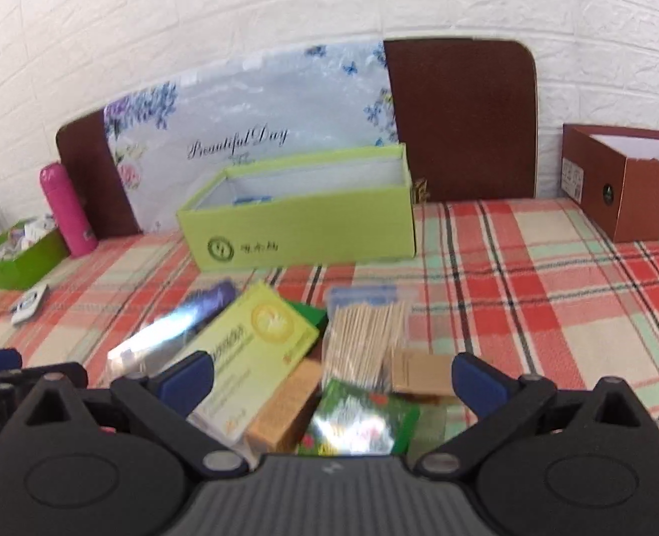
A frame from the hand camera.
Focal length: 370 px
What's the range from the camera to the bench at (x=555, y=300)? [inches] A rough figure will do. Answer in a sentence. I'd say 13 inches.
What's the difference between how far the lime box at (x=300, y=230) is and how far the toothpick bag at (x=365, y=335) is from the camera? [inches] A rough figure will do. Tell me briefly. About 5 inches further away.
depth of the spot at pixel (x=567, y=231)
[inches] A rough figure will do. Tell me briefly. About 16 inches from the camera.
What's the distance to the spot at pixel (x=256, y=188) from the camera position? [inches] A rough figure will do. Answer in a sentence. That's 22 inches.
